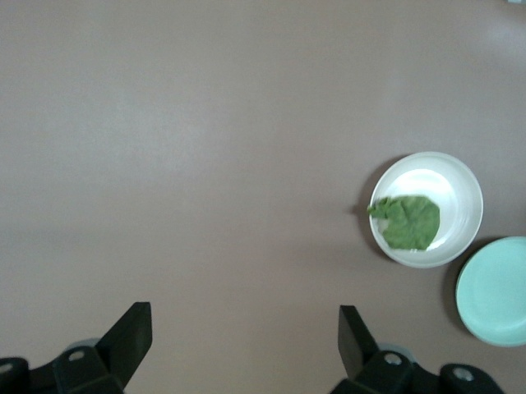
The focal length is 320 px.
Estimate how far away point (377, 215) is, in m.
0.55
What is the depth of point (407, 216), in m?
0.55
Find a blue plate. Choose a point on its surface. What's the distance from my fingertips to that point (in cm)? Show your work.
Where the fingertips would meet: at (245, 320), depth ≈ 16.4 cm
Blue plate: at (491, 279), depth ≈ 57.6 cm
Ahead = object depth − fingertip depth = 57.6 − 16.4 = 41.2 cm
Right of the fingertips ≈ 42.3 cm
Down from the fingertips ≈ 8.2 cm
Total distance = √(ahead² + right² + down²) = √(41.2² + 42.3² + 8.2²) = 59.6 cm
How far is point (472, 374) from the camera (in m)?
0.09
